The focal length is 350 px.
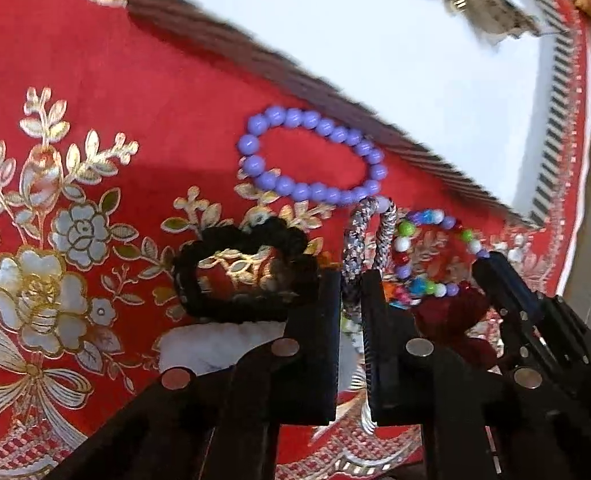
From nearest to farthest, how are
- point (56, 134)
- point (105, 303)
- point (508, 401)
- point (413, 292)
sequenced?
1. point (508, 401)
2. point (56, 134)
3. point (105, 303)
4. point (413, 292)

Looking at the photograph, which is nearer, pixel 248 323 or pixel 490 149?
pixel 248 323

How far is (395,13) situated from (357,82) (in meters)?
0.058

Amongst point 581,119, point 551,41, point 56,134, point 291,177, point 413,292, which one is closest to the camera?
point 56,134

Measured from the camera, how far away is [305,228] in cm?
18.2

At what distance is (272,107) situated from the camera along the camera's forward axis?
0.497 feet

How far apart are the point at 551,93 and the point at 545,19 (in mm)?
85

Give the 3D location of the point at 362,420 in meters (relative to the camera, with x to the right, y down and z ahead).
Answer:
(0.046, 0.139, 0.239)

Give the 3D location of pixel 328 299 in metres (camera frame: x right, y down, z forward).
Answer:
(0.010, 0.018, 0.105)

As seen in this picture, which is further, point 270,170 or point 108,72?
point 270,170

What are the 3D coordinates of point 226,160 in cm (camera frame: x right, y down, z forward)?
(-3.2, -3.5, 15.4)

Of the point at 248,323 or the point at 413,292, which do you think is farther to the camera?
the point at 413,292

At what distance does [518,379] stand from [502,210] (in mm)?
198

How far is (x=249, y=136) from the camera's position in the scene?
14.9 centimetres

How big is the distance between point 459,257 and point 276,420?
23.1 centimetres

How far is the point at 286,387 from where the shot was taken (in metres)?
0.074

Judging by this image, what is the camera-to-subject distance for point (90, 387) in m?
0.144

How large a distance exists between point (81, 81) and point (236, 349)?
0.410 ft

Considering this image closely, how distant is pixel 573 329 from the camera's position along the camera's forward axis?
193 millimetres

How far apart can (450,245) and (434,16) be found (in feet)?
0.550

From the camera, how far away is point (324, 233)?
18.8 cm

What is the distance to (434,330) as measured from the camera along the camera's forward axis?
23.7 cm

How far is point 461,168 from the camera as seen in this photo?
0.231 meters
